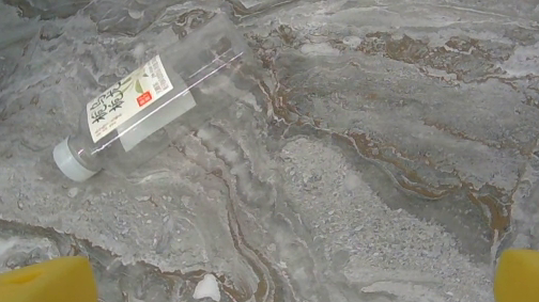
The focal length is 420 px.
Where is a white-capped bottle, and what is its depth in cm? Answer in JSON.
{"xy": [197, 77], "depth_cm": 35.4}
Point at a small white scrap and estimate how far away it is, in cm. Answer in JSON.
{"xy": [206, 288], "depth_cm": 29.3}
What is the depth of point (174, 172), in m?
0.360
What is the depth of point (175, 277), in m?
0.306
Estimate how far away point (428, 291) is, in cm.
24.7
